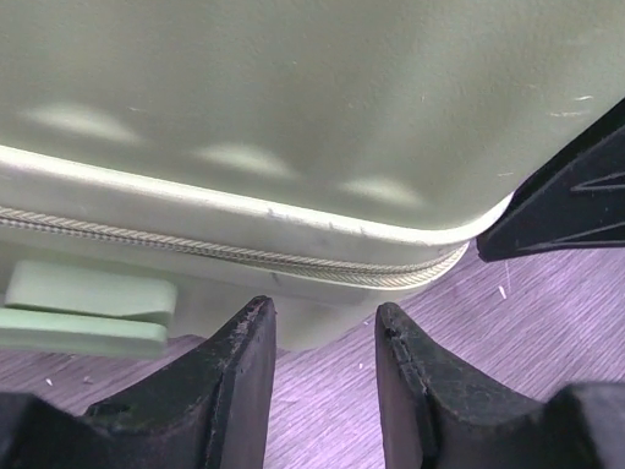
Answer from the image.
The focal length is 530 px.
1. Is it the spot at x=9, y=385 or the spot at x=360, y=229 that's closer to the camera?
The spot at x=360, y=229.
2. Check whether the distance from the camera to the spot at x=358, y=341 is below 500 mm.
Yes.
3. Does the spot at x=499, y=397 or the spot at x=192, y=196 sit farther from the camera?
The spot at x=192, y=196.
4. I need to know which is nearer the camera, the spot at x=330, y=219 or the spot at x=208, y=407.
The spot at x=208, y=407.
